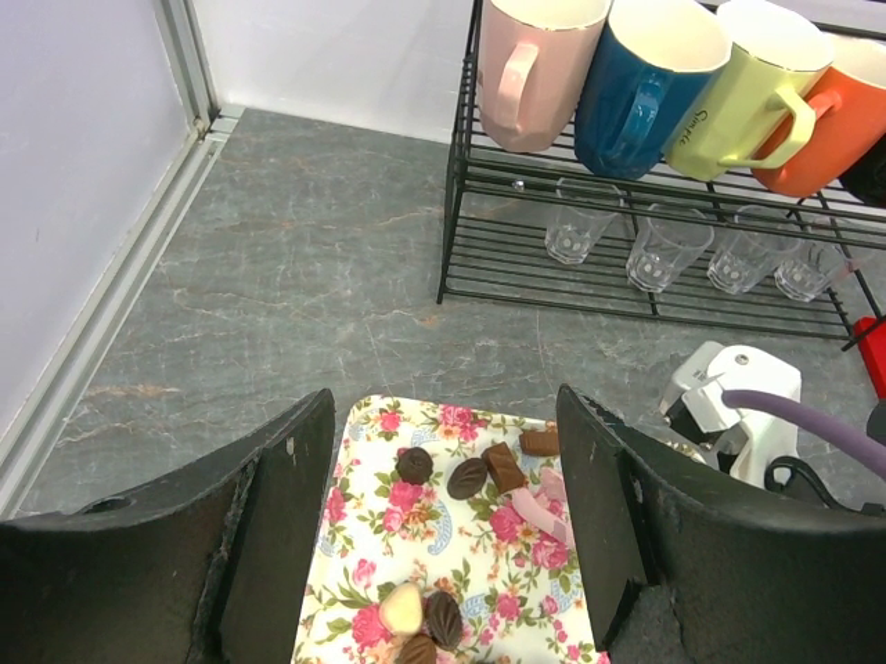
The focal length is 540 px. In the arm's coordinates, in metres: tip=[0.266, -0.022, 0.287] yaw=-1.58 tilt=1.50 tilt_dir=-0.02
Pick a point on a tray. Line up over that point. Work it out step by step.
Tray: pixel (392, 531)
Going straight down, the gripper lands at: (396, 588)
Offset right in the image ≈ -0.004 m
Offset up in the image ≈ 0.040 m
Image right, in the arm's axes = (cos(yaw), sin(yaw)) = (cos(-1.58), sin(-1.58)) = (-0.009, -1.000)
Image up, in the arm's axes = (-sin(yaw), cos(yaw)) = (1.000, -0.009)
Move = offset right × image right + offset up × image up = -0.004 × (-0.009, -1.000) + 0.040 × (1.000, -0.009) = (0.040, 0.004) m
Target = tip + move = (0.266, -0.022) + (0.040, 0.004) = (0.306, -0.018) m
Distance to move = √(0.040² + 0.004²) = 0.040 m
Lined up before the move (within 0.02 m)? 0.040 ≥ 0.02, so no
